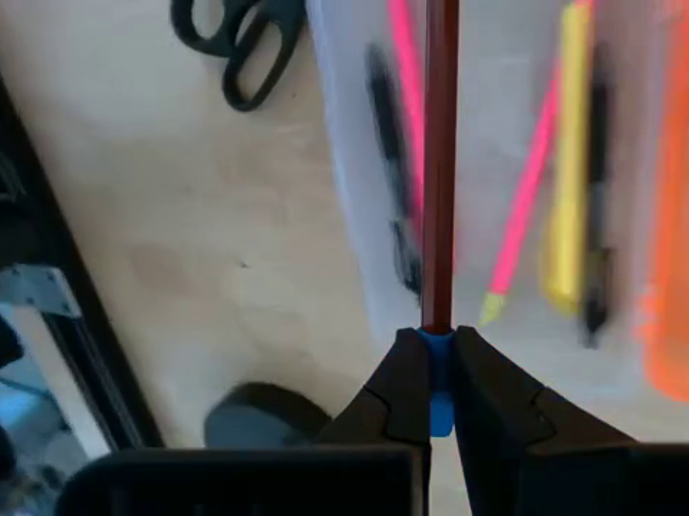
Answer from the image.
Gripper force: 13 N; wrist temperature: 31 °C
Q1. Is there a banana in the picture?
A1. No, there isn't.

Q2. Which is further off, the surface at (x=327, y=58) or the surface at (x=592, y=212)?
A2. surface at (x=327, y=58)

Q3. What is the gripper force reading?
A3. 13 N

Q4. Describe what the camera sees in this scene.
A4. A black gripper with blue at its tips is holding a long, thin reddish-brown object above a pale, light wood-like surface. Behind it is a translucent container with pink, black, yellow and orange items, most of them pen-like. Scissor handles show near the top, and a round dark object sits near the bottom.

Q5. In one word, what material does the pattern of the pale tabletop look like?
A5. Wood

